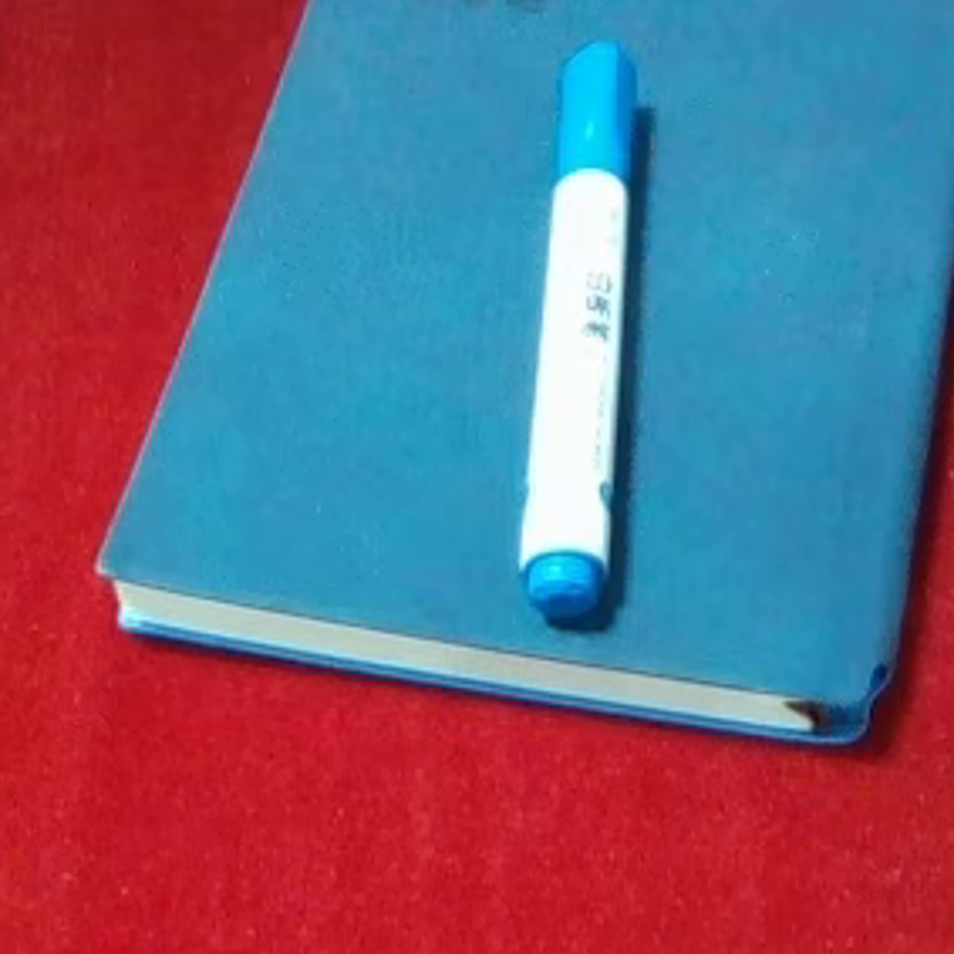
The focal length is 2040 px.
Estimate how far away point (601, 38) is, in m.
0.473
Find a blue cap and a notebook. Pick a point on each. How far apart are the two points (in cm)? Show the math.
Blue cap: pixel (598, 72), depth ~ 44.6 cm
Notebook: pixel (321, 500), depth ~ 41.3 cm
Offset in the image plane ~ 11.3 cm
Depth offset = 44.6 - 41.3 = 3.3 cm
Straight-line distance = sqrt(offset in the image plane**2 + depth offset**2) = sqrt(11.3**2 + 3.3**2) = 11.8 cm
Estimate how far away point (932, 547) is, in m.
0.416
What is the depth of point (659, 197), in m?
0.448
